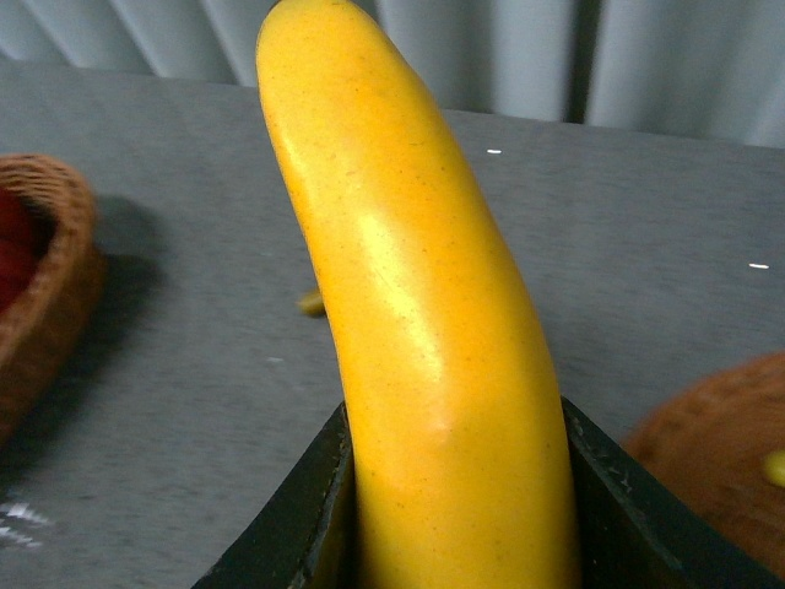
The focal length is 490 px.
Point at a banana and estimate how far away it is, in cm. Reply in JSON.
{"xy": [405, 308], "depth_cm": 7.6}
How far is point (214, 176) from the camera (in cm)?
44.7
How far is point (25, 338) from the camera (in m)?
0.29
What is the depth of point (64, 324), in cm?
32.8
